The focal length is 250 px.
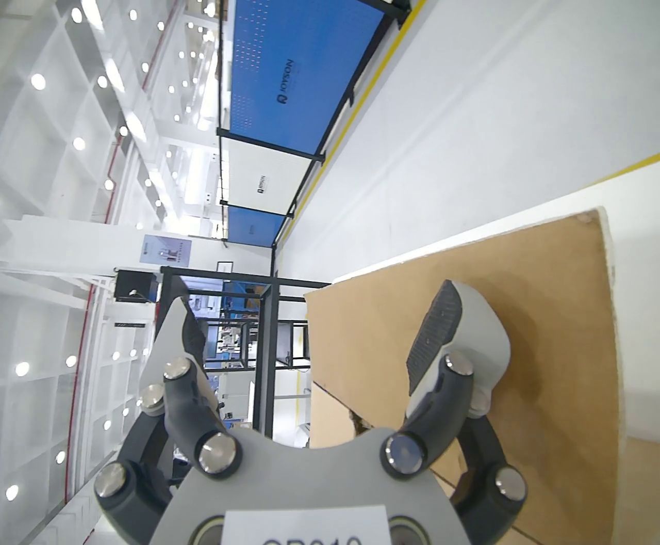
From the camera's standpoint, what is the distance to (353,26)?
1616 mm

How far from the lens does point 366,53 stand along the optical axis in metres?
1.792

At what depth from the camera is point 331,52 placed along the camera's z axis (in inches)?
70.64

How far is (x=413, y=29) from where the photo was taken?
1.433 metres

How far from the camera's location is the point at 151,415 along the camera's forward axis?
0.071m

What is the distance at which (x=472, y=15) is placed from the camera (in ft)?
3.397

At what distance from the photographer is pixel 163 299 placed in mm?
717
